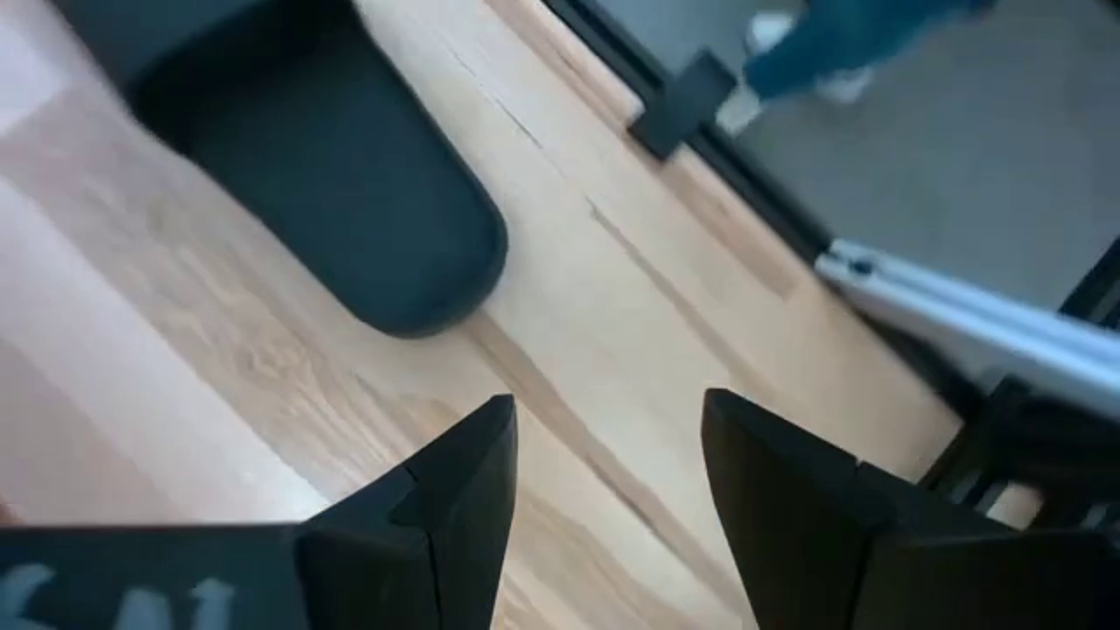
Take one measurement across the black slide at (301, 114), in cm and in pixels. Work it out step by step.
Real span ≈ 8.6 cm
Edges: (231, 193), (370, 38)
Span in the image = sqrt((370 - 231)^2 + (193 - 38)^2) = 208 px
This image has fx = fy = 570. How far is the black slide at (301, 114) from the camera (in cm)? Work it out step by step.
Depth = focal length * real span / span in the image = 570 * 8.6 / 208 = 23.6 cm
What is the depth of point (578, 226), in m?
0.274
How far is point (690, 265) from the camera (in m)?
0.279
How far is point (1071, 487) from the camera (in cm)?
24.5
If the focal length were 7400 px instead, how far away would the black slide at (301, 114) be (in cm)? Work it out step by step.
Depth = focal length * real span / span in the image = 7400 * 8.6 / 208 = 306.0 cm
